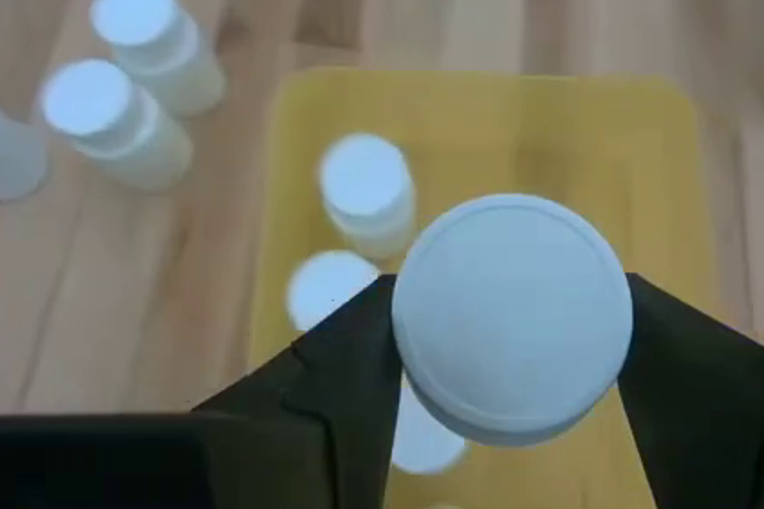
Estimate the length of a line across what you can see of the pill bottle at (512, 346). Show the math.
Real span ≈ 3.7 cm
Edge pixels: (512, 194), (512, 446)
Span in pixels = 446 - 194 = 252 px
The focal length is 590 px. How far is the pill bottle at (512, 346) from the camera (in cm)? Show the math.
Distance = focal length * real span / span in pixels = 590 * 3.7 / 252 = 8.7 cm
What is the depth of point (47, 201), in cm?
30.2
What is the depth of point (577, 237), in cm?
9.0
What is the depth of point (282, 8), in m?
0.347
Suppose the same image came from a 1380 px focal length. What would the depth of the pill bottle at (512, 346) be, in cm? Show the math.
Distance = focal length * real span / span in pixels = 1380 * 3.7 / 252 = 20.3 cm
